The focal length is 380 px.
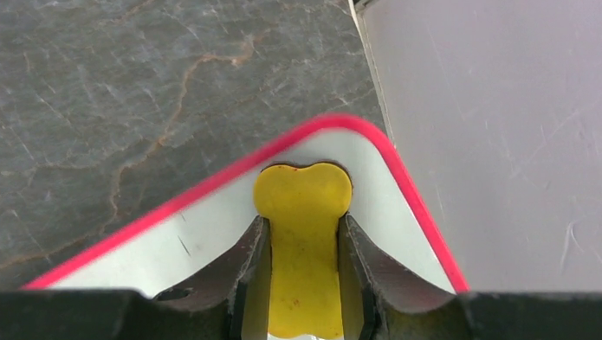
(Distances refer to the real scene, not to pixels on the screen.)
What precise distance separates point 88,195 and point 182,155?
72 millimetres

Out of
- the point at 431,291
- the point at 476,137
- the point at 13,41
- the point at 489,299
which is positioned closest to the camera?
the point at 489,299

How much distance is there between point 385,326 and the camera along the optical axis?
56mm

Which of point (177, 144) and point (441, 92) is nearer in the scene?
point (177, 144)

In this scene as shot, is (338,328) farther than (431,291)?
Yes

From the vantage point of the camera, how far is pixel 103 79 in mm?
282

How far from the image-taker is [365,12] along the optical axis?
45.5 centimetres

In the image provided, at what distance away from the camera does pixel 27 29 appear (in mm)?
264

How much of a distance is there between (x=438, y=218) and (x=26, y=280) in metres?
0.393

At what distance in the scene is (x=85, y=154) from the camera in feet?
0.885

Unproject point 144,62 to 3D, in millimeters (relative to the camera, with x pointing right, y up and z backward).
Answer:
(-122, 84, -297)

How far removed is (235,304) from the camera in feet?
0.220

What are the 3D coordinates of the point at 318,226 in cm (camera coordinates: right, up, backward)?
(0.7, -2.1, -13.8)

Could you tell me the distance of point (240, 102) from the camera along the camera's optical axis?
0.331 metres

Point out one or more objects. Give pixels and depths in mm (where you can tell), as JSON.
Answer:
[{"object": "whiteboard", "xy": [197, 232]}, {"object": "yellow bone-shaped eraser", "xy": [301, 193], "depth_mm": 137}]

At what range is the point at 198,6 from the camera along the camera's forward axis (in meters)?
0.324

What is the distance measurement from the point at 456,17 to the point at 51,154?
36.7cm

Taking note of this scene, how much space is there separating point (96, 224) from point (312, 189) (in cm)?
20.1
